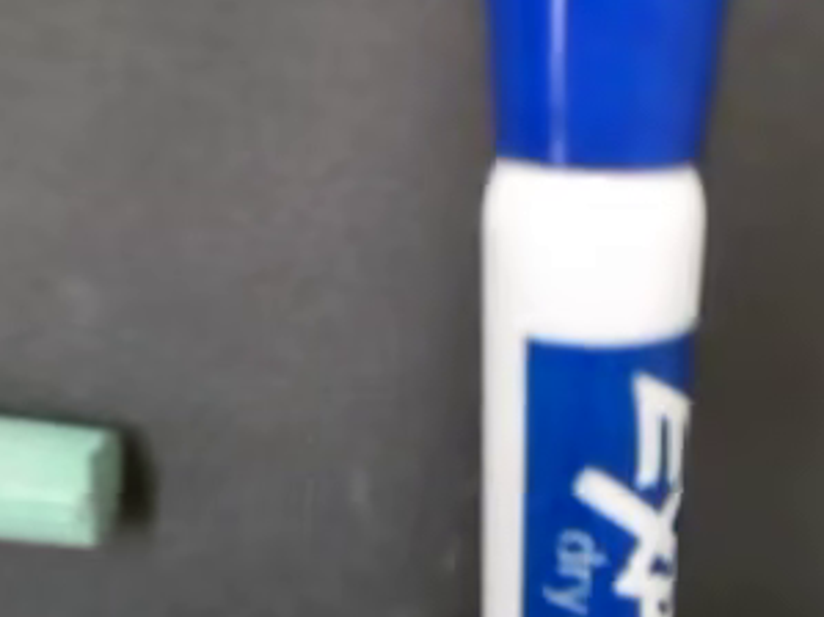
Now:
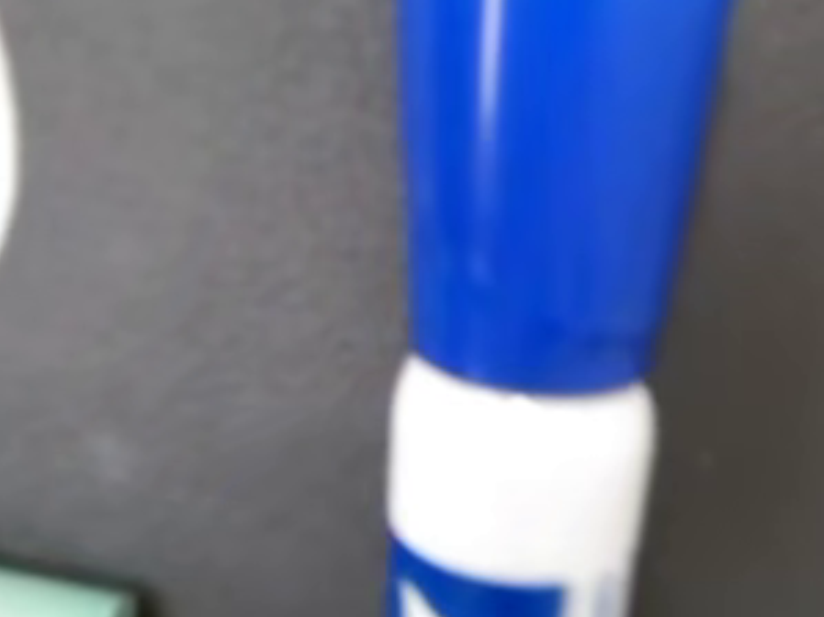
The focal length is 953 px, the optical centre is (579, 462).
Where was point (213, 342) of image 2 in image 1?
[159, 184]
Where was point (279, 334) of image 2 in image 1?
[218, 170]
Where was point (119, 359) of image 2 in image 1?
[77, 207]
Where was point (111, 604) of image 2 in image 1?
[99, 436]
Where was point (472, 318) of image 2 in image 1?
moved
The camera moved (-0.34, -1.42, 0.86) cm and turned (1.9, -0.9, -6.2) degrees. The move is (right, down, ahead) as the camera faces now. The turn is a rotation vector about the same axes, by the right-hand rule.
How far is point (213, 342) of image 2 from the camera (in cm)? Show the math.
Same point in image 1: (159, 184)
Lens distortion: small
Corrected for the turn = (159, 184) rotated by (-1.9, 0.9, 6.2) degrees = (211, 178)
Shift in y = 178 − 342 = -164 px
Pixels from centre = 178 − 462 = -284 px
Depth = (focal length × move down − pixels from centre × move ahead) ÷ shift = (953 × (-1.42) − (-284) × 0.86) ÷ (-164) = (-1353.26 − (-244.24)) ÷ (-164) = -1109.02 ÷ (-164) = 6.8 cm
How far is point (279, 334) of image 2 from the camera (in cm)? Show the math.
Same point in image 1: (218, 170)
Lens distortion: small
Corrected for the turn = (218, 170) rotated by (-1.9, 0.9, 6.2) degrees = (270, 170)
Shift in y = 170 − 334 = -164 px
Pixels from centre = 170 − 462 = -292 px
Depth = (focal length × move down − pixels from centre × move ahead) ÷ shift = (953 × (-1.42) − (-292) × 0.86) ÷ (-164) = (-1353.26 − (-251.12)) ÷ (-164) = -1102.14 ÷ (-164) = 6.7 cm
